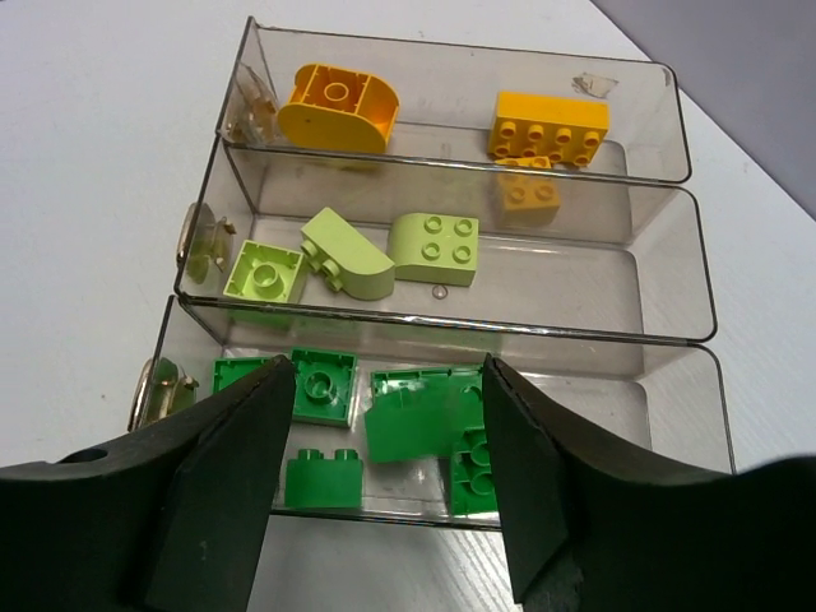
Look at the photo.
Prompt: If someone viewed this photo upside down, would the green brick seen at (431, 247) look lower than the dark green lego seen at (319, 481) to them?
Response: yes

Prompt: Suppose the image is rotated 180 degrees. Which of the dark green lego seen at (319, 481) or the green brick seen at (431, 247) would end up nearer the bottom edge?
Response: the green brick

